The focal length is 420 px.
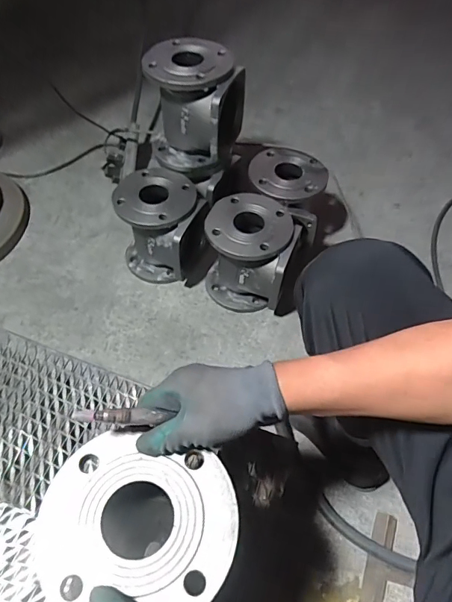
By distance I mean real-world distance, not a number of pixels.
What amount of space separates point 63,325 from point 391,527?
2.484ft

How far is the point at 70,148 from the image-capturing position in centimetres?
122.6

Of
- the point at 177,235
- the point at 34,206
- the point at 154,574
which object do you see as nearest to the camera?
the point at 154,574

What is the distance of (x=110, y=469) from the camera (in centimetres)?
39.0

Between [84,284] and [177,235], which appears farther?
[84,284]

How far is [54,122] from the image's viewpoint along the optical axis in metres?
1.227

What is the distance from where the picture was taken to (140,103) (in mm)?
1196

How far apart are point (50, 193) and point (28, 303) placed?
337 mm

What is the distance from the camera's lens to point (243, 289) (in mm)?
936

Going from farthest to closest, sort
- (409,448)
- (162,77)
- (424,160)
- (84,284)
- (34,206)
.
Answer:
1. (424,160)
2. (34,206)
3. (84,284)
4. (162,77)
5. (409,448)

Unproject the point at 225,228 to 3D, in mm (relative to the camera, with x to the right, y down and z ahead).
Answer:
(-2, -141, 835)

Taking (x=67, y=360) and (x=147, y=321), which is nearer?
(x=67, y=360)

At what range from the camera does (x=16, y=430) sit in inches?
23.63

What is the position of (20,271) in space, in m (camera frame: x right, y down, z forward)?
(-0.495, -0.071, 1.003)

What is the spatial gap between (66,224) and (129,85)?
0.495 metres

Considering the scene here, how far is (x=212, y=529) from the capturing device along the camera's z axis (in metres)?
0.609

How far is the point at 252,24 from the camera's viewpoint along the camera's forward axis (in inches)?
45.38

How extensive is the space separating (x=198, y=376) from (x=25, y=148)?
3.650 ft

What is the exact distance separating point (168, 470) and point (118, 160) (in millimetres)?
912

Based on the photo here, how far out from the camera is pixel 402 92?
121.4cm

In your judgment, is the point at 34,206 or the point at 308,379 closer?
the point at 308,379

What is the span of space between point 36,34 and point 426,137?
4.134 feet

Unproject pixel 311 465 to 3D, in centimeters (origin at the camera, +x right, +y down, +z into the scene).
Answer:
(15.5, 30.0, 75.6)
